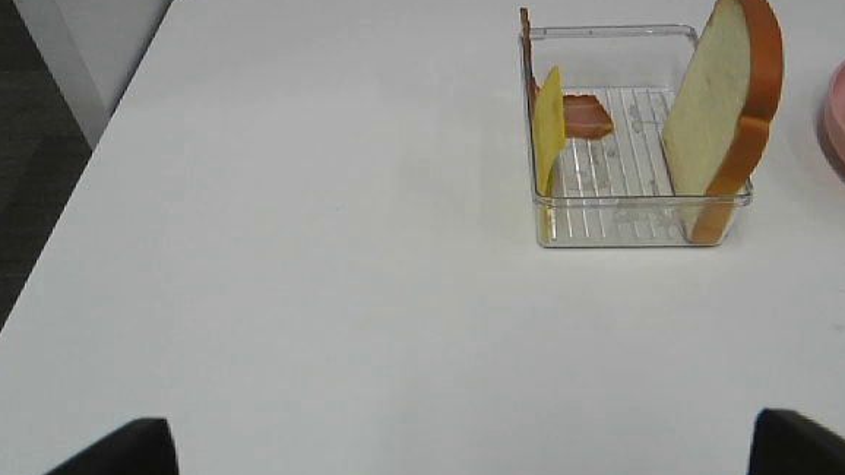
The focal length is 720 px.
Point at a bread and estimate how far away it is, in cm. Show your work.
Position in the image: (717, 130)
Opposite edges: (691, 195), (767, 2)
Size in pixels = sqrt((767 - 691)^2 + (195 - 2)^2) = 207 px
Actual size: about 11.9 cm
Distance from the camera = focal length * actual size / size in pixels = 720 * 11.9 / 207 = 41.4 cm
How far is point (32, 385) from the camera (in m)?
0.410
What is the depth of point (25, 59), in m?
1.904
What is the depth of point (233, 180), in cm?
51.9
